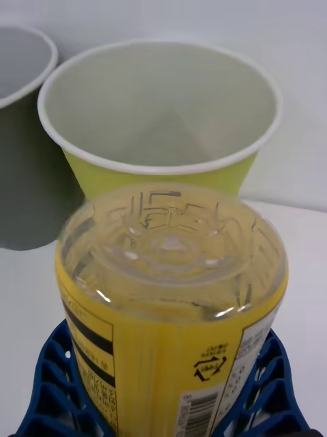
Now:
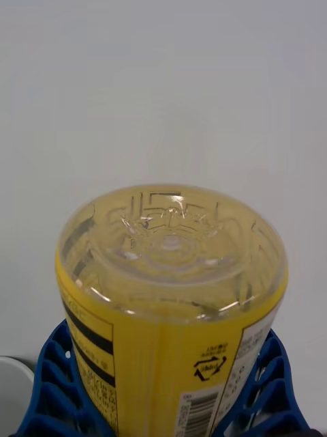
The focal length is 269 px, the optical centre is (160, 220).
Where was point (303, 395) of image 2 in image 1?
[309, 141]
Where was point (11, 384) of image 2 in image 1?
[25, 62]
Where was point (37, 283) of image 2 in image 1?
out of view
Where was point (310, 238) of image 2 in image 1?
out of view
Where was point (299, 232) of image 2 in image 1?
out of view
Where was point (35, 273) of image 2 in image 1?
out of view
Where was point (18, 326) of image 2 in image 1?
out of view
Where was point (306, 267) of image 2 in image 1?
out of view
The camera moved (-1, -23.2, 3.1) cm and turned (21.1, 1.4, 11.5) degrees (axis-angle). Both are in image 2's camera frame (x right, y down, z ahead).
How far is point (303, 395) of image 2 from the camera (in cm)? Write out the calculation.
Match in image 1: (309, 141)
Lens distortion: small
Without the rotation = (309, 141) rotated by (-21.1, -1.4, -11.5) degrees = (285, 217)
Shift in y = 217 - 395 = -178 px
Pixels from centre = 217 - 220 = -3 px
Depth = (focal length * move down - pixels from centre * move ahead) / shift = (269 * (-23.2) - (-3) * 3.1) / (-178) = (-6240.8 - (-9.3)) / (-178) = -6231.5 / (-178) = 35.0 cm
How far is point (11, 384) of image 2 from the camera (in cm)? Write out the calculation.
Match in image 1: (25, 62)
Lens distortion: too large to triangulate
Estimated depth ~ 32.9 cm
